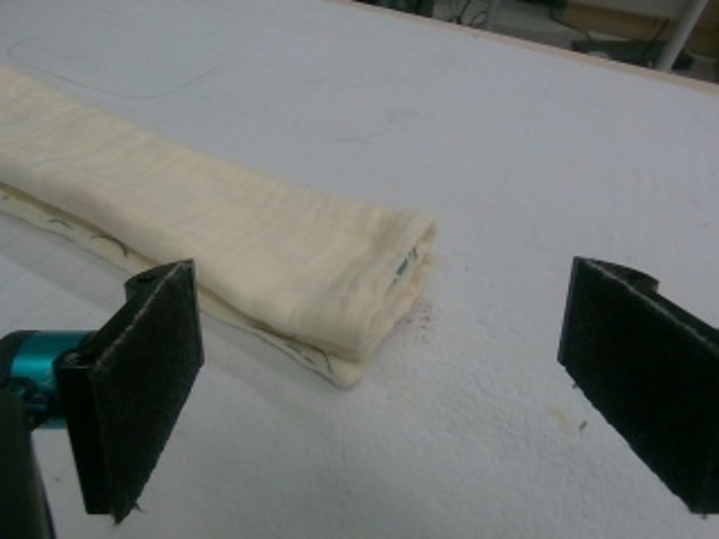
Q: Please compute the straight-line distance between pixel (347, 380) and pixel (207, 115). (in millimeters)
A: Somewhere around 195 mm.
Q: Which one's nearer, pixel (628, 344) or pixel (248, 454)?
A: That would be pixel (628, 344).
Q: Out of pixel (108, 398) and pixel (479, 508), which one is the farther away?
A: It's pixel (479, 508).
